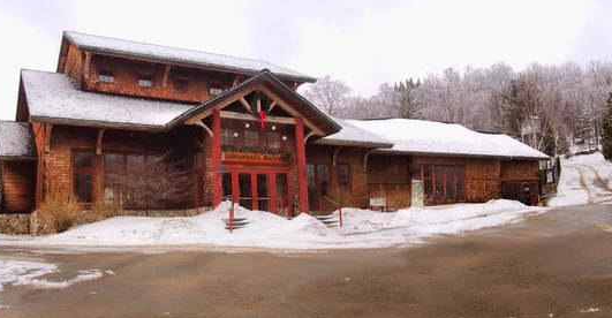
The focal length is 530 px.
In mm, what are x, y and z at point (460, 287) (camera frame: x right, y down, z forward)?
(2251, 1874, 7876)

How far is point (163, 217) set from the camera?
2046cm

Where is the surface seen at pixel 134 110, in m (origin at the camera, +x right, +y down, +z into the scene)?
(-7.21, -2.05, 22.22)

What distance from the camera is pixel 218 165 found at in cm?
1991

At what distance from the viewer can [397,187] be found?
96.0 feet

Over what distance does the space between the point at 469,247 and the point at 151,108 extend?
51.1ft

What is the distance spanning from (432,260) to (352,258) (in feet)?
5.46

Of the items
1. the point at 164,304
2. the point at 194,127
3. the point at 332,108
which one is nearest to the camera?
the point at 164,304

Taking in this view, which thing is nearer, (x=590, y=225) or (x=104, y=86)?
(x=590, y=225)

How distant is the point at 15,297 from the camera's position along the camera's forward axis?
7234mm

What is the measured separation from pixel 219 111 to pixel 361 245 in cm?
914

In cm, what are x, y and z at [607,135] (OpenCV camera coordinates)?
(2324, -183, 4164)

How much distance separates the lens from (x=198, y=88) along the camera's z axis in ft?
86.8

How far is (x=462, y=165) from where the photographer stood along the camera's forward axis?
31665 millimetres

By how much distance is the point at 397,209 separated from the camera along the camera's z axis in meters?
27.8

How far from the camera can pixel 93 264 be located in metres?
10.2

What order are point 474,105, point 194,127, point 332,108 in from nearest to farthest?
point 194,127
point 332,108
point 474,105

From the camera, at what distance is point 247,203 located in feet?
70.2

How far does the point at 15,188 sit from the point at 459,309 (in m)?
22.0

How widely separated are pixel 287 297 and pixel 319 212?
16.4m

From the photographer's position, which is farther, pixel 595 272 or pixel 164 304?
pixel 595 272

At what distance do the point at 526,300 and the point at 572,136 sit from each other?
261ft

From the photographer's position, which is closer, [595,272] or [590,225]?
[595,272]
